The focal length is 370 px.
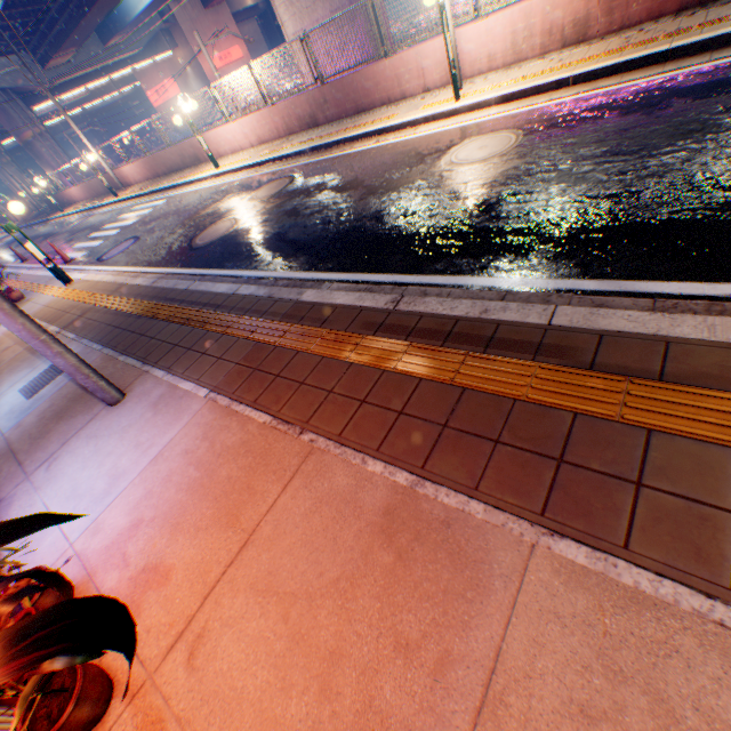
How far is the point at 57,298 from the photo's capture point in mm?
8867

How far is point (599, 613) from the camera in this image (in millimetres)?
1499

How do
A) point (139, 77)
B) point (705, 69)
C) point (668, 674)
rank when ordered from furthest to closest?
point (139, 77), point (705, 69), point (668, 674)

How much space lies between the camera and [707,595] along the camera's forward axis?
1.42 m

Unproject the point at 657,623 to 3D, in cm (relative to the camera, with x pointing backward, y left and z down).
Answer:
(-142, -113, 100)

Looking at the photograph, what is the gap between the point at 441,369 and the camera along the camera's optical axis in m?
2.73

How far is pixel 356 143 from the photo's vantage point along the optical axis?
9656 mm

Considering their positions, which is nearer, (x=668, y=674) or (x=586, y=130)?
(x=668, y=674)

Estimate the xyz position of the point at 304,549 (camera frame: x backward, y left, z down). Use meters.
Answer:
(-2.15, 0.36, 1.08)

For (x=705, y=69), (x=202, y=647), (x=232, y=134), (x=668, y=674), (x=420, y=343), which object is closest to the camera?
(x=668, y=674)

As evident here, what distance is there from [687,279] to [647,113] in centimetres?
369

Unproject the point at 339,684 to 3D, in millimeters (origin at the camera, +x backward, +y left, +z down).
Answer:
(-1646, 116, 1438)

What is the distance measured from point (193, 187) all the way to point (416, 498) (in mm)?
16335

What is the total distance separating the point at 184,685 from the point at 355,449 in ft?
4.97

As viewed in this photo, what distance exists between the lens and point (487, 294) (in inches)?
137

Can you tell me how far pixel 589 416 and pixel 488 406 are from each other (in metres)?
0.56

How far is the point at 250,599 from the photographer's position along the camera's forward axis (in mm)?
2062

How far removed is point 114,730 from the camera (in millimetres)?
1849

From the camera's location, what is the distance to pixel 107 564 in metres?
2.61

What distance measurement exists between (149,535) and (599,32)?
1104 cm

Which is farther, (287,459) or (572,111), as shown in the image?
(572,111)

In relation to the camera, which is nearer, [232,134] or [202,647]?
[202,647]

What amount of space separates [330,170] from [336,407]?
7762 mm
